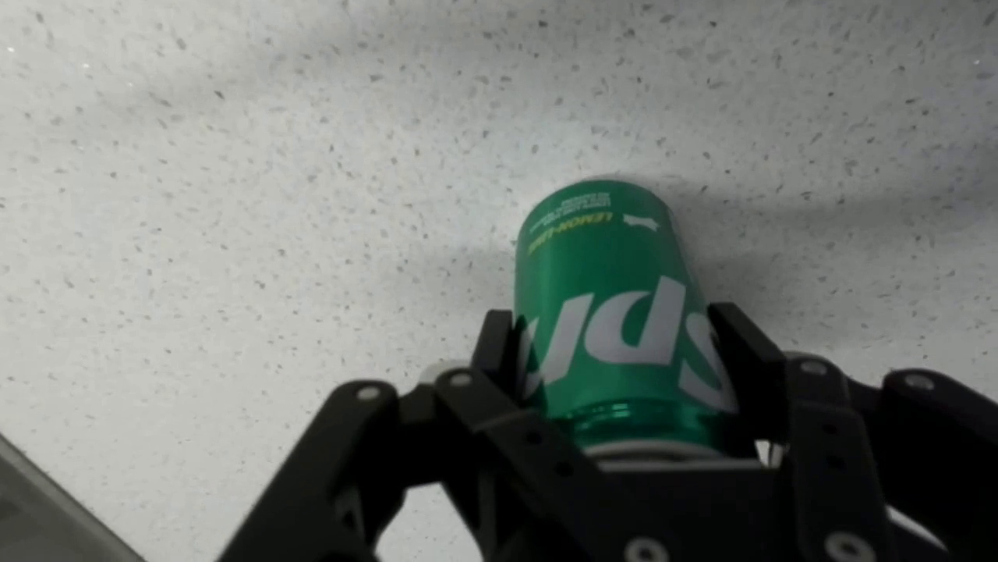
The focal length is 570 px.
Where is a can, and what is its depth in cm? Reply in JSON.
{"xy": [621, 368], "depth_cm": 12.5}
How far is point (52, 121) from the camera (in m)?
0.19
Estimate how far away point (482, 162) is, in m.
0.19
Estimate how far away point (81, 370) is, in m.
0.26
